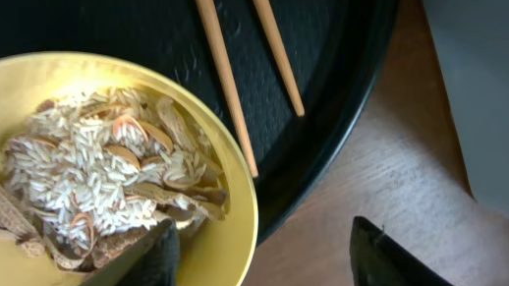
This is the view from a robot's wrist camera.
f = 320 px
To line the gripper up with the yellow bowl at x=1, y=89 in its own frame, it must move 1.3 inches up.
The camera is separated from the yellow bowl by 4.4 inches.
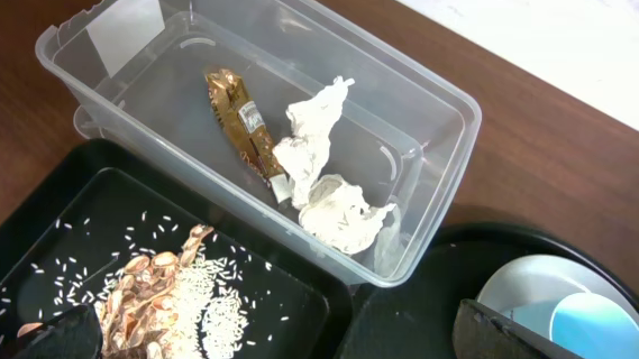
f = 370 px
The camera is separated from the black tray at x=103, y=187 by 13.2 inches.
